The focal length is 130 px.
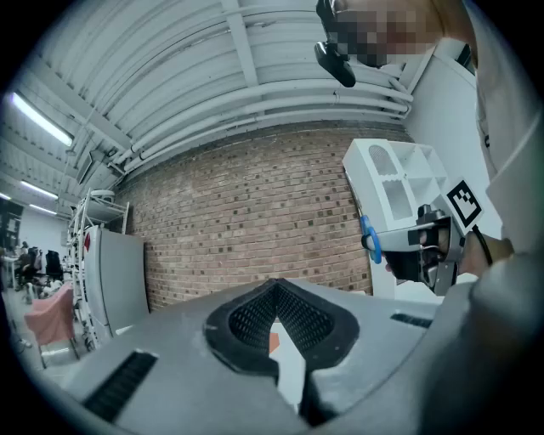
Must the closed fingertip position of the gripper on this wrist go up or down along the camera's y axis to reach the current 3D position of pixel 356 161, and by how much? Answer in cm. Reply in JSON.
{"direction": "up", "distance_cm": 43.7}

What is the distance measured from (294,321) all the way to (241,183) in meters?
1.14

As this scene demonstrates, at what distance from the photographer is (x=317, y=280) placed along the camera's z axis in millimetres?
845

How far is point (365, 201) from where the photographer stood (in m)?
0.76

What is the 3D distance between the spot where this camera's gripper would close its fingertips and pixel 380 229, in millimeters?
832

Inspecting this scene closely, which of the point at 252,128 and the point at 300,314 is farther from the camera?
the point at 252,128

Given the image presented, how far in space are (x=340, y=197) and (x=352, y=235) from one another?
32.0 centimetres

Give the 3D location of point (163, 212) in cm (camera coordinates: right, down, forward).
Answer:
(-120.5, -3.8, 116.2)

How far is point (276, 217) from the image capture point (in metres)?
1.00

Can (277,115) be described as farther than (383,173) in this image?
Yes

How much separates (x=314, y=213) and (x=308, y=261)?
36.3 cm

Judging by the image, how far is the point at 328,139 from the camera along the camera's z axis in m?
1.12

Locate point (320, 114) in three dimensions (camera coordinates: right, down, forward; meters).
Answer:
(0.515, -1.124, 1.144)

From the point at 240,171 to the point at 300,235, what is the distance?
30.96 inches

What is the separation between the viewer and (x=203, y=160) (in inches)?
49.18

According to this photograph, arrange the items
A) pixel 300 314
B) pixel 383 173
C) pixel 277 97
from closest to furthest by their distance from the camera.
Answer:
pixel 300 314
pixel 383 173
pixel 277 97

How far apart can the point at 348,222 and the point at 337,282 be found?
1.527 feet

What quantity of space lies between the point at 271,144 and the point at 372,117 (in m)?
1.33

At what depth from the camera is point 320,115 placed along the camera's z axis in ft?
3.81

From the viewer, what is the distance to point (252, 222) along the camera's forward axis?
1.01 meters

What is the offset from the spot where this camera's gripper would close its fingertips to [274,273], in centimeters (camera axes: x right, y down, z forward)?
(0.0, 36.7, 78.7)

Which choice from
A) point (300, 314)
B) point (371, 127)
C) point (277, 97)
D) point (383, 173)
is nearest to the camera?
point (300, 314)

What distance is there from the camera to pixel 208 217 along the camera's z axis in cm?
106.9

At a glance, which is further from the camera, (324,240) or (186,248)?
(186,248)

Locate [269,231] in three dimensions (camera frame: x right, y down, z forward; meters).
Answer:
(-0.031, 0.118, 0.976)

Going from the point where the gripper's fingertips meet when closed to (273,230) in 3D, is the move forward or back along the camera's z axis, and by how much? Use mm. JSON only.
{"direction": "forward", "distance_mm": 864}

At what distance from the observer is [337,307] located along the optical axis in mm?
55
